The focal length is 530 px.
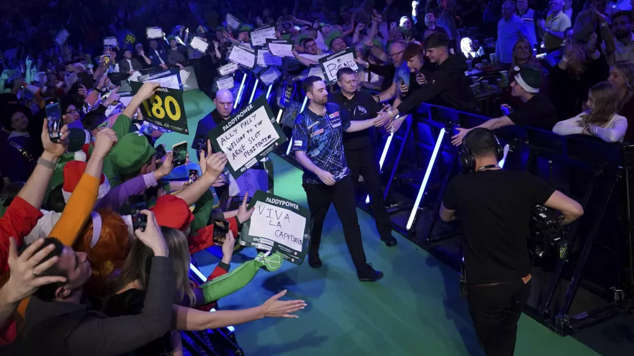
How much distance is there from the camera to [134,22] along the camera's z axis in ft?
68.8

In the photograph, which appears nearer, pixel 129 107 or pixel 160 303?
pixel 160 303

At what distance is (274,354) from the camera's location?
458 cm

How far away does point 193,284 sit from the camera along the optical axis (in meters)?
3.31

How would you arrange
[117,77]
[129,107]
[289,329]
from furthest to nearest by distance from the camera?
[117,77] → [289,329] → [129,107]

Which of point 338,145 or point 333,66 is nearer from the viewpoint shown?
point 338,145

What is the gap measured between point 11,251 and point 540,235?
289 cm

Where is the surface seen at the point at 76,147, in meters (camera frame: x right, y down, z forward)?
(-2.06, -0.26, 4.52)

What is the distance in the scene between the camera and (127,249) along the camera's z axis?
9.91 feet

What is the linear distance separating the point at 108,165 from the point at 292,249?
1.59m

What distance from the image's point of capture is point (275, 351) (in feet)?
15.2

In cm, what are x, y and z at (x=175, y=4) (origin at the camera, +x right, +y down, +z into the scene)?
(-566, -696, 2119)

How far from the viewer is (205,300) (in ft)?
10.9

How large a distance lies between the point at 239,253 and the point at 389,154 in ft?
8.08

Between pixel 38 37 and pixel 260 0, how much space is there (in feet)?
26.5

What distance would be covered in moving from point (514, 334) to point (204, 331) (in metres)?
2.24

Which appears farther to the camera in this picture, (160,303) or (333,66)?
(333,66)

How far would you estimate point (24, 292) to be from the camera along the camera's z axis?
2119 millimetres

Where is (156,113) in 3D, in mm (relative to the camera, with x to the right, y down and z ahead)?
(-1252, -506, 4113)

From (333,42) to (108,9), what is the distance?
1554cm

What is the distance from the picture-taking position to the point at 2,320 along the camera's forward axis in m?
2.27

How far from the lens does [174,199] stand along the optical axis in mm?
3469

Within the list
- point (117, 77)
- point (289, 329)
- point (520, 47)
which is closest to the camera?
point (289, 329)
